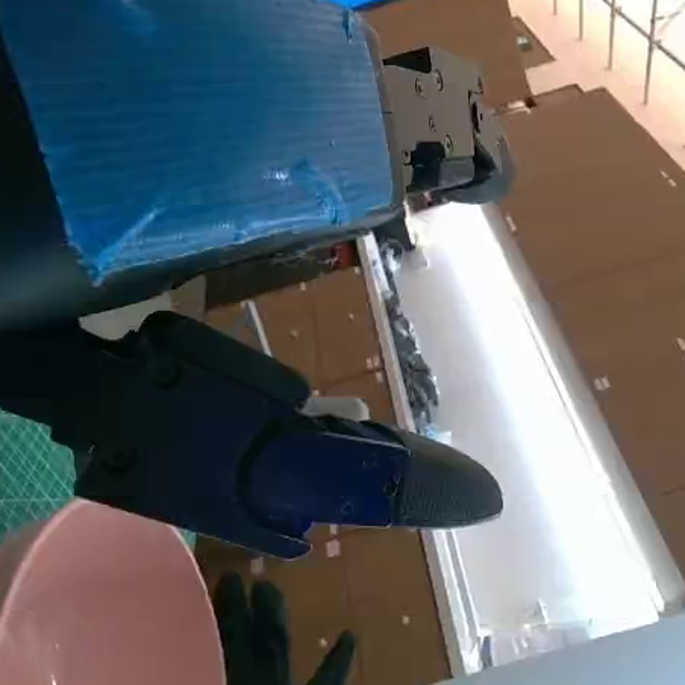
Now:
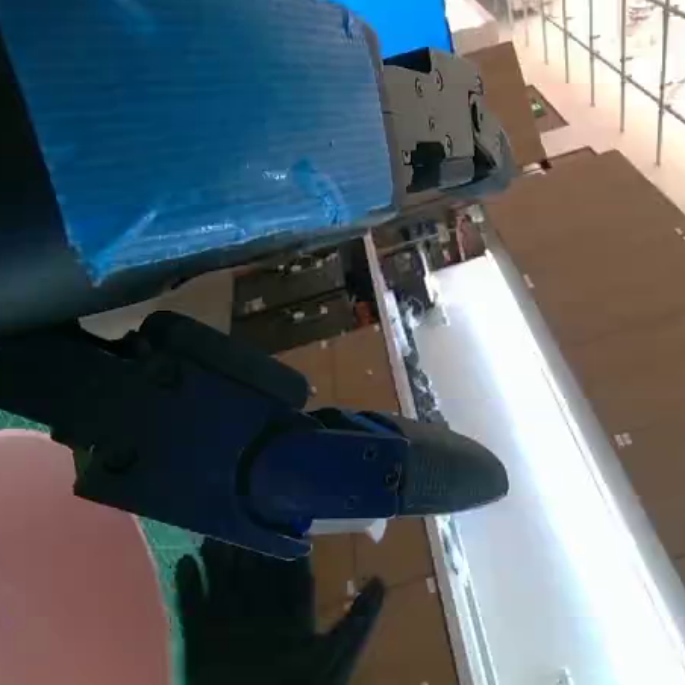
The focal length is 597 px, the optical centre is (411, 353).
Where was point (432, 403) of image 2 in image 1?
[413, 347]
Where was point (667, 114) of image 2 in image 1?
[657, 50]
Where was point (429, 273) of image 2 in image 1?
[410, 214]
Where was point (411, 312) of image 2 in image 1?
[392, 255]
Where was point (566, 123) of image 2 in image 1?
[552, 58]
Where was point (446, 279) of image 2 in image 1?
[427, 220]
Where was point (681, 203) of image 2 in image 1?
[666, 145]
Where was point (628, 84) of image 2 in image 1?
[618, 17]
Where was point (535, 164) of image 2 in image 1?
[520, 102]
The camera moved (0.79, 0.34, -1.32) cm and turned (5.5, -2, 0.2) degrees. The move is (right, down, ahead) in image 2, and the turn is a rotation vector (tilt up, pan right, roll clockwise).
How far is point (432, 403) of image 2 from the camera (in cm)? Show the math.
In image 1: (413, 347)
Lens distortion: small
Corrected for the turn = (413, 347) rotated by (-5.5, 2, -0.2) degrees = (434, 404)
Shift in x = 434 − 432 = 2 px, too small to triangulate
Depth by eye ≈ 289.8 cm
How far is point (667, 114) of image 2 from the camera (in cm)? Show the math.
In image 1: (657, 50)
Lens distortion: small
Corrected for the turn = (657, 50) rotated by (-5.5, 2, -0.2) degrees = (670, 114)
Shift in x = 670 − 667 = 3 px, too small to triangulate
Depth by eye ≈ 411.0 cm
